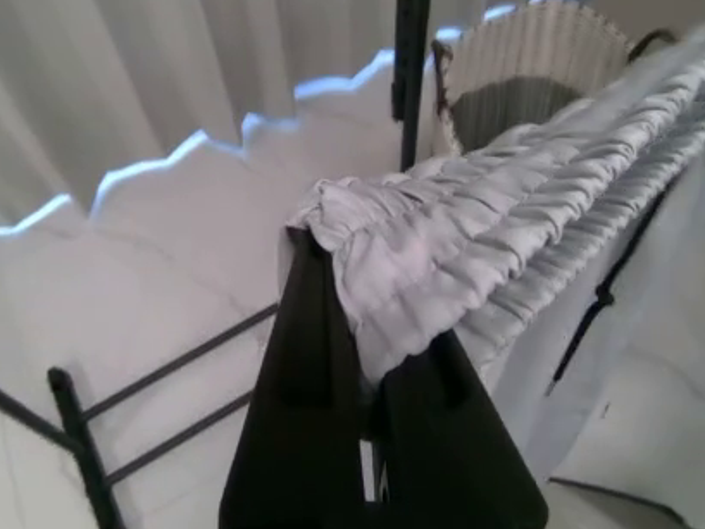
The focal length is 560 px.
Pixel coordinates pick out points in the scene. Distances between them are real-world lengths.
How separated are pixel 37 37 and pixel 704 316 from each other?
1.440m

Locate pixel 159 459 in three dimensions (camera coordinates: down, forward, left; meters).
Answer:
(0.360, 1.007, 0.356)

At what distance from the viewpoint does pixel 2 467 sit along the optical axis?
999 mm

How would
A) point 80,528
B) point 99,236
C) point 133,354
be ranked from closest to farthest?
point 80,528 → point 133,354 → point 99,236

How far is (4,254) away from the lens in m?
1.284

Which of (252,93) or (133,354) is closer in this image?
(133,354)

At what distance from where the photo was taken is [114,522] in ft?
3.004

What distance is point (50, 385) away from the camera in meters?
1.049

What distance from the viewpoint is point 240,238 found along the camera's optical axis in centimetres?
129.5

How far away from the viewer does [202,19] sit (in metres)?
1.169

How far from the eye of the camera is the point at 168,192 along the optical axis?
1.390m

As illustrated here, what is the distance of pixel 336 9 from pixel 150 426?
1076 millimetres

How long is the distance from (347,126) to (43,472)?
1077mm

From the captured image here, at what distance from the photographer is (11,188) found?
1260mm

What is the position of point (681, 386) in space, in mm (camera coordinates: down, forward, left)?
(222, 1080, -595)

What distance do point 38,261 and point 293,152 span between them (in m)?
0.689

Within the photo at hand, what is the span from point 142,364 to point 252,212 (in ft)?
1.451

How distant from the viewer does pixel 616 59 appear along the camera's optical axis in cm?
94.9

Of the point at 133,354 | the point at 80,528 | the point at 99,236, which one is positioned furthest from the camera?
the point at 99,236

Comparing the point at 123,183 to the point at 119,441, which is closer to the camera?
the point at 119,441

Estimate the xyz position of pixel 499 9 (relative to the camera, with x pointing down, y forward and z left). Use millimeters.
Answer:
(-766, 1698, -436)

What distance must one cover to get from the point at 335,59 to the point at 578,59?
2.240ft

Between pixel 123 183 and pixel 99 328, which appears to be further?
pixel 123 183
